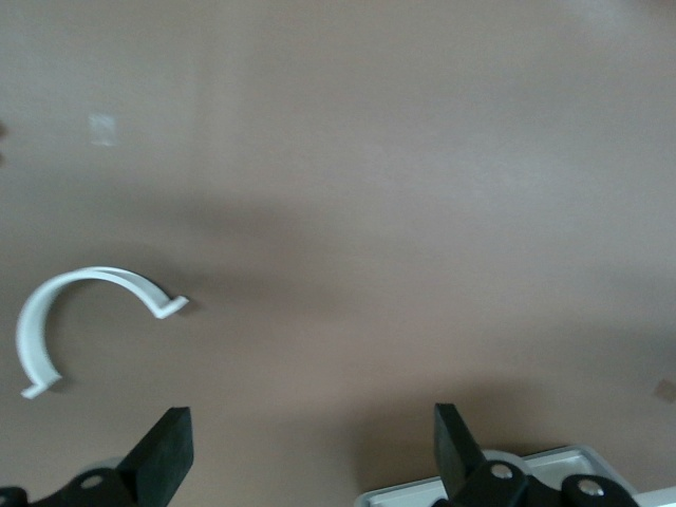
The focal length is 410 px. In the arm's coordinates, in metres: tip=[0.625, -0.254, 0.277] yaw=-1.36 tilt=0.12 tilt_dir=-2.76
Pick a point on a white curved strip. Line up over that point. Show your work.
White curved strip: pixel (34, 321)
Where the gripper would land: (326, 263)
Error right in the picture ~ -0.310 m
Error up in the picture ~ -0.052 m
Picture right, in the arm's axes = (cos(yaw), sin(yaw)) = (cos(-1.36), sin(-1.36)) = (0.209, -0.978)
Picture up, in the arm's axes = (-sin(yaw), cos(yaw)) = (0.978, 0.209)
Move = error right * picture right + error up * picture up = -0.310 * (0.209, -0.978) + (-0.052) * (0.978, 0.209) = (-0.116, 0.292) m
New position = tip + move = (0.625, -0.254) + (-0.116, 0.292) = (0.509, 0.038) m
Length of the move = sqrt((-0.116)**2 + 0.292**2) = 0.314 m
Lined up before the move (within 0.02 m)? 0.314 >= 0.02, so no
